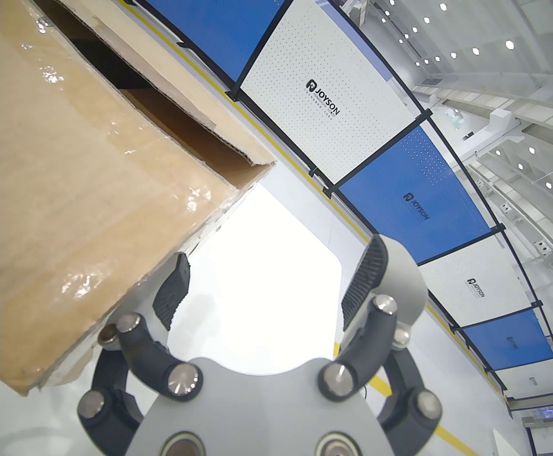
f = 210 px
> Let me know the depth of pixel [449, 204]. Report lengths in m.
About 2.11m
> Let me know the depth of pixel [430, 315]. Report lengths in m.
About 2.53m
> Let me know the depth of pixel [468, 180]. Report lengths in m.
About 1.91m
> Let me know the depth of pixel [265, 6]. Report lengths in m.
About 1.63m
> Let me know the depth of pixel [382, 121]. Report lengths in m.
About 1.90m
> Let me know the depth of pixel [276, 124]. Report lengths in m.
About 2.22m
> Range to pixel [220, 81]? Report lengths in m.
About 2.13m
